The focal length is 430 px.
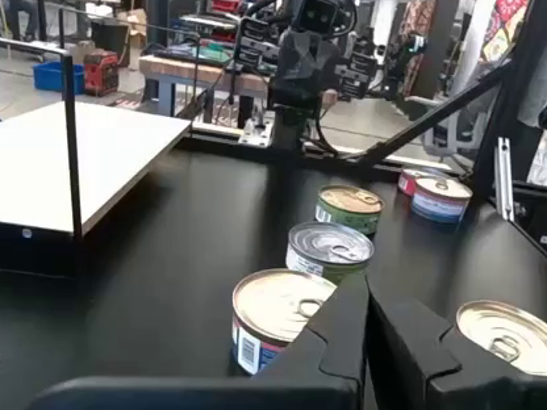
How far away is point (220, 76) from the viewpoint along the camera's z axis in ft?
5.337

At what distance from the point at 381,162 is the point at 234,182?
0.971ft

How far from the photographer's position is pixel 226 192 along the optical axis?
0.584 meters

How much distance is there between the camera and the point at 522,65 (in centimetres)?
66.8

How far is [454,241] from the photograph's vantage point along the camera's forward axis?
0.538 metres

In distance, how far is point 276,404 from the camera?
34 millimetres

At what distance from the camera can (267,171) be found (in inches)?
26.97

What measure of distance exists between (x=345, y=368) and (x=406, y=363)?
14 millimetres

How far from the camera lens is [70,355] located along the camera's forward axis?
0.972ft

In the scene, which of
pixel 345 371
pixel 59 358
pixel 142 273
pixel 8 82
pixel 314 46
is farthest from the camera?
pixel 8 82

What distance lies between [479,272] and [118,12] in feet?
15.132

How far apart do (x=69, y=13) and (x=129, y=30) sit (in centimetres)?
52.0

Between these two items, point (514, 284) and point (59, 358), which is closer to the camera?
point (59, 358)

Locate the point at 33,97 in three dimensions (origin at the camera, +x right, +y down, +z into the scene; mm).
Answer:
(-1980, -890, 3864)

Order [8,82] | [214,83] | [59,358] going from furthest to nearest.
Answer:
[8,82] > [214,83] > [59,358]

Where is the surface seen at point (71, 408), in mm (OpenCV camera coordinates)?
(-16, 16, 36)

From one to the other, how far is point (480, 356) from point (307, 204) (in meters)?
0.526

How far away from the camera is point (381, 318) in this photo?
0.267 ft

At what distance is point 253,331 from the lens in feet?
0.865

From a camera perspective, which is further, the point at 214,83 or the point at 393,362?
the point at 214,83

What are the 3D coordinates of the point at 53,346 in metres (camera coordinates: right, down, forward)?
(-0.146, 0.095, 0.302)

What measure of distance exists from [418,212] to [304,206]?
6.79 inches
